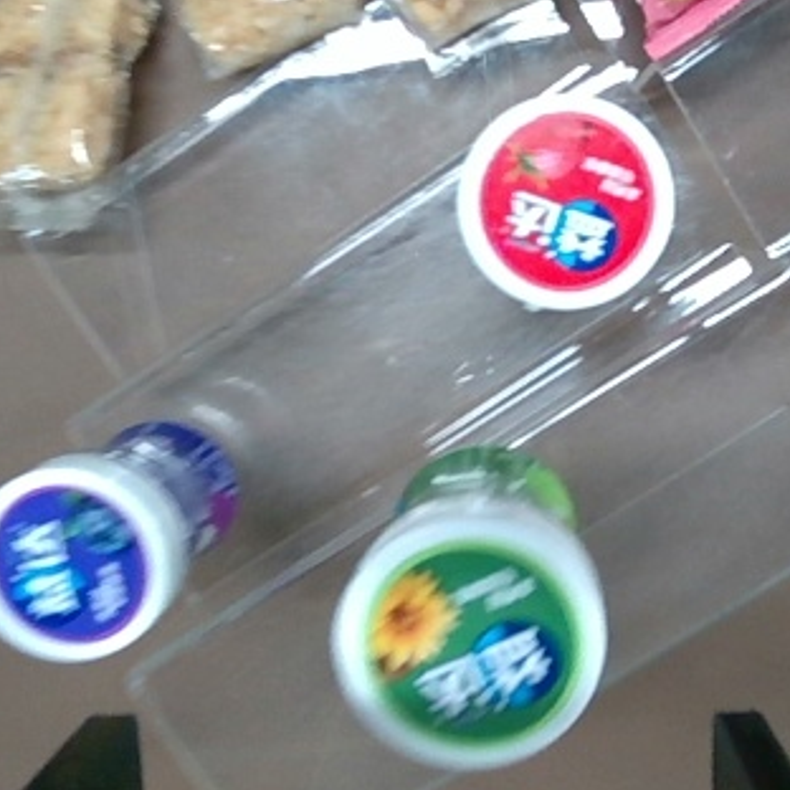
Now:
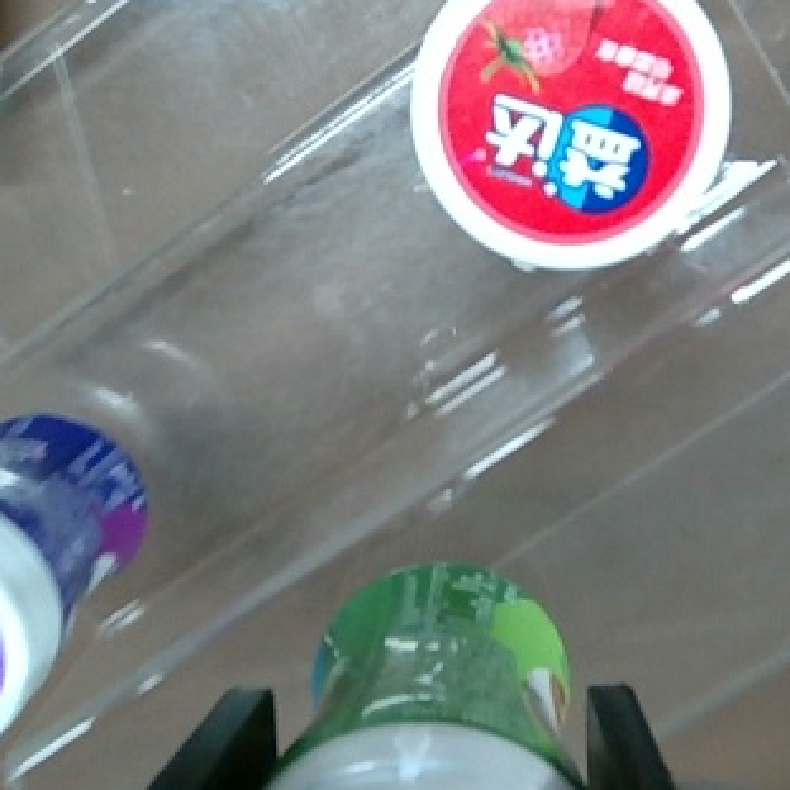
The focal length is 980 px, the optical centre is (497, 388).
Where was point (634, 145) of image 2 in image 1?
[608, 226]
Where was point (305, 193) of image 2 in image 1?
[373, 260]
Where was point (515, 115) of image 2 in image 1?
[528, 204]
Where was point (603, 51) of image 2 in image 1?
[588, 164]
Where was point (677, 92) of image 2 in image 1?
[637, 192]
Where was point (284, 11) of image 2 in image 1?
[359, 125]
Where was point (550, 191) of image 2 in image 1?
[551, 255]
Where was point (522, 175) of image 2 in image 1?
[532, 245]
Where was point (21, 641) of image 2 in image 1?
[164, 564]
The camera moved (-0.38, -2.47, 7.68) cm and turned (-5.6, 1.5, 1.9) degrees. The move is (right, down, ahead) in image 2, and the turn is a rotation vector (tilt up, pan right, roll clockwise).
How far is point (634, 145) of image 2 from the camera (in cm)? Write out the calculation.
In image 1: (608, 226)
Lens distortion: small
With the camera's turn undone = (608, 226) rotated by (5.6, -1.5, -1.9) degrees = (577, 123)
Parallax in x = 577 − 634 = -57 px
Pixels from centre = 577 − 497 = 80 px
Depth = (focal length × move right − pixels from centre × move ahead) / parallax = (980 × (-0.38) − 80 × 7.68) / (-57) = (-372.4 − 614.4) / (-57) = -986.8 / (-57) = 17.3 cm
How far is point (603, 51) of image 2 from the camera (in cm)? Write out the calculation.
In image 1: (588, 164)
Lens distortion: small
With the camera's turn undone = (588, 164) rotated by (5.6, -1.5, -1.9) degrees = (555, 59)
Parallax in x = 555 − 603 = -48 px
Pixels from centre = 555 − 497 = 58 px
Depth = (focal length × move right − pixels from centre × move ahead) / parallax = (980 × (-0.38) − 58 × 7.68) / (-48) = (-372.4 − 445.44) / (-48) = -817.84 / (-48) = 17.0 cm
